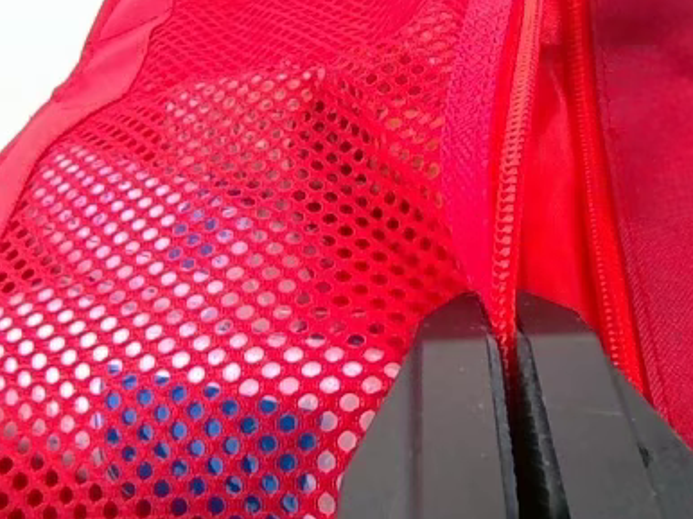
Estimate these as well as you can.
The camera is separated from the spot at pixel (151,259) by 126 millimetres.
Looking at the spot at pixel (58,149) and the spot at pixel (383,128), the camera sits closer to the spot at pixel (383,128).
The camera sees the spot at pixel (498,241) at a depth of 94 millimetres.
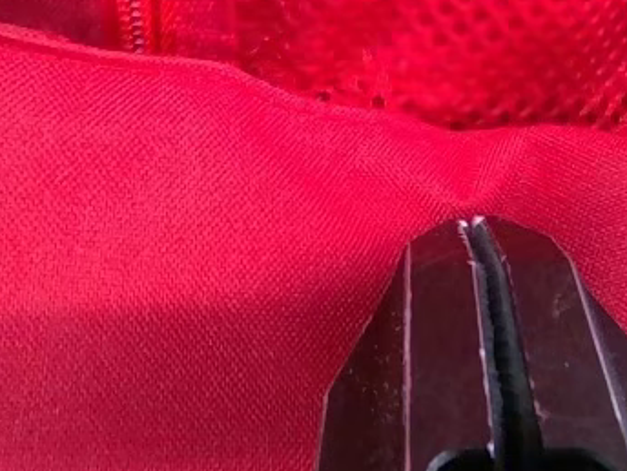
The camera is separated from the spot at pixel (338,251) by 93 millimetres.
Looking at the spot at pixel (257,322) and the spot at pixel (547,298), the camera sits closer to the spot at pixel (547,298).
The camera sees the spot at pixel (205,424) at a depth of 85 millimetres.
